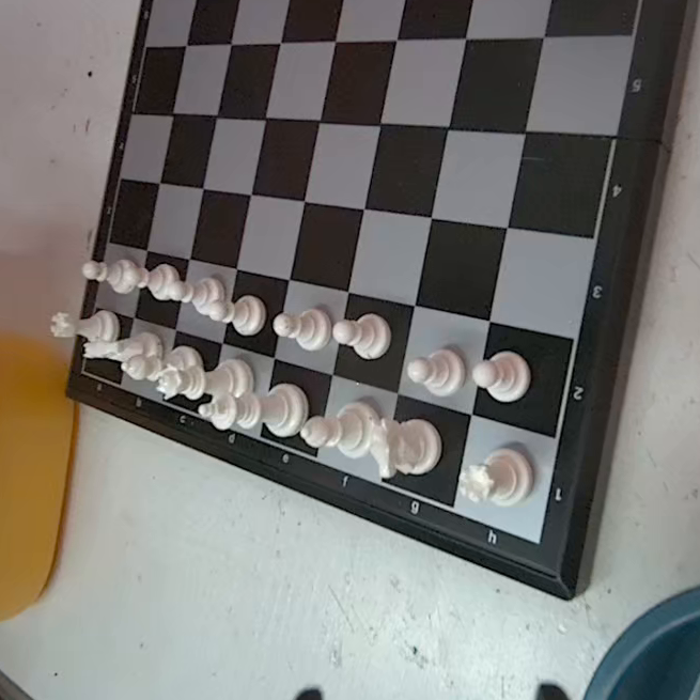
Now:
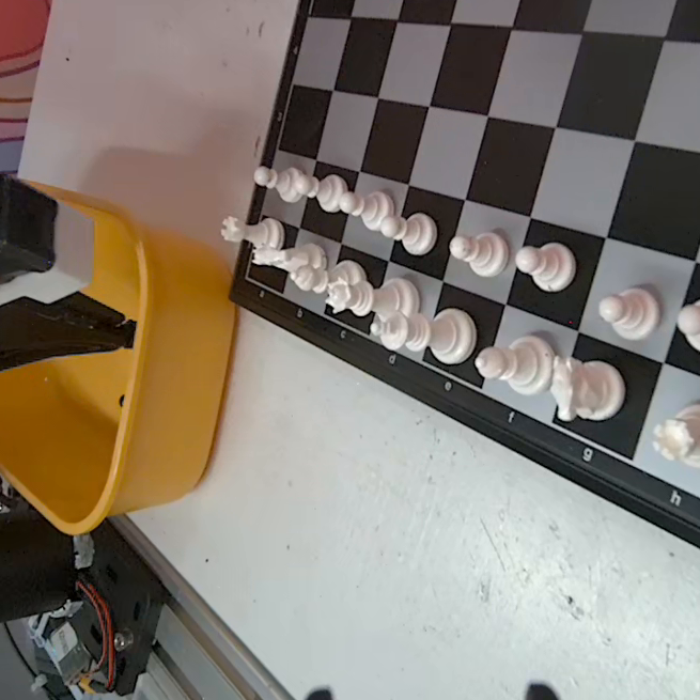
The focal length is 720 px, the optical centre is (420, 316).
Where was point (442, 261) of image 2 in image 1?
[272, 339]
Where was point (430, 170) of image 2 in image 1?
[255, 254]
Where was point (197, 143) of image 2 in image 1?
[25, 241]
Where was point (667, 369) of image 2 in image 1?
[475, 420]
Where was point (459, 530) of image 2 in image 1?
[308, 600]
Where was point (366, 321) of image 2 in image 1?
[198, 404]
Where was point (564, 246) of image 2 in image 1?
[379, 316]
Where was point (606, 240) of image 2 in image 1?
[415, 308]
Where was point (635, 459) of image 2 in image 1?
[455, 506]
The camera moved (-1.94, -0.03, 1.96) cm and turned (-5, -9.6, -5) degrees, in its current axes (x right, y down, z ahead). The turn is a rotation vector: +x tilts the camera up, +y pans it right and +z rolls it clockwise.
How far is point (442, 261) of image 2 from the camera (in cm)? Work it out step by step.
In image 1: (272, 339)
Lens distortion: small
Corrected for the turn = (272, 339) rotated by (5, 9.6, 5) degrees = (396, 269)
Parallax in x = 396 - 442 = -46 px
Pixels from centre = 396 - 420 = -24 px
Depth = (focal length * move right - pixels from centre * move ahead) / parallax = (720 * (-1.94) - (-24) * 1.96) / (-46) = (-1396.8 - (-47.04)) / (-46) = -1349.76 / (-46) = 29.3 cm
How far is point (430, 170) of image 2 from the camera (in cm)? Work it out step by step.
In image 1: (255, 254)
Lens distortion: small, but non-square pixels can throw off triangulation
Depth: about 30.1 cm
